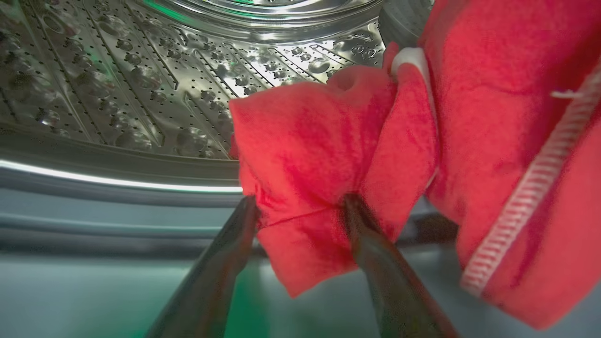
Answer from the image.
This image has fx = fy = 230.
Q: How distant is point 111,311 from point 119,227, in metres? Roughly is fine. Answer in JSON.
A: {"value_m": 0.04}
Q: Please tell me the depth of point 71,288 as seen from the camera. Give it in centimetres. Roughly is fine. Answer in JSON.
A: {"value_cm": 9}
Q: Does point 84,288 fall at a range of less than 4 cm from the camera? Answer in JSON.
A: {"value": false}
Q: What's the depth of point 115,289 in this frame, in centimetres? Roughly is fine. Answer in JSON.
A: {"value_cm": 10}
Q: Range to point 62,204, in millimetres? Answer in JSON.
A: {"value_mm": 101}
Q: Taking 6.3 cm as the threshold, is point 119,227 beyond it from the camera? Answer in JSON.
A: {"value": true}
